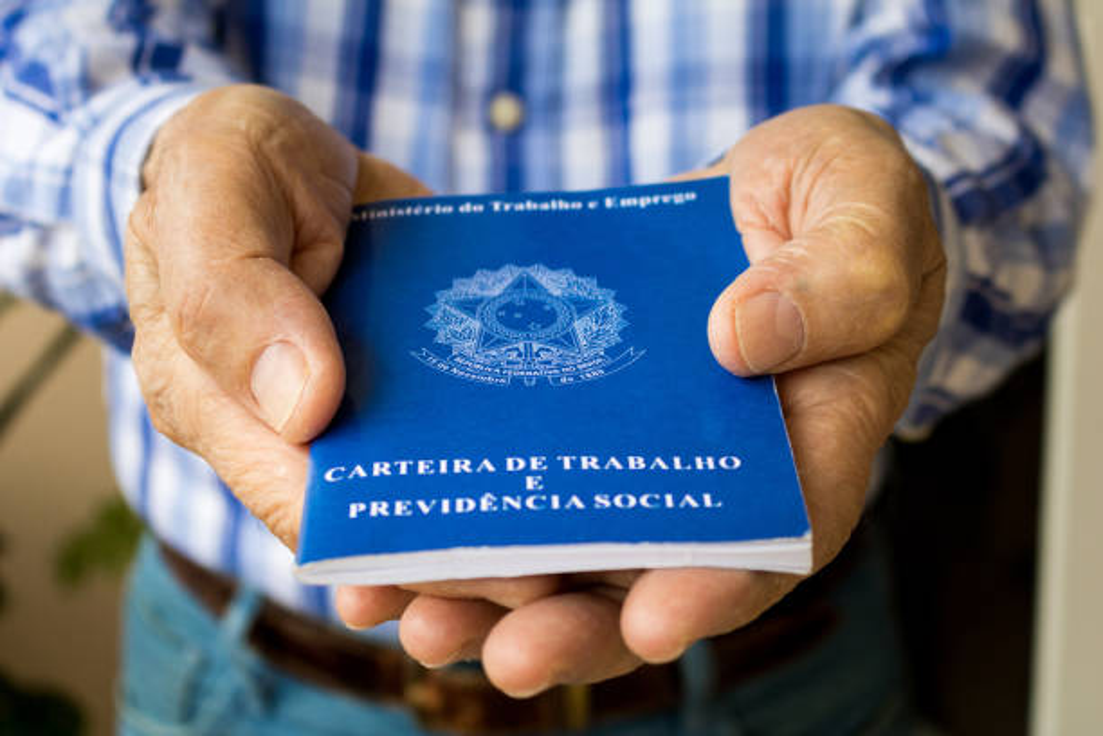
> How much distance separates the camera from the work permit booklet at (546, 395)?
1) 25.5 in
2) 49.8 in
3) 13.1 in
3)
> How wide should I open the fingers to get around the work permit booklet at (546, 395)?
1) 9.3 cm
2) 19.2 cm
1)
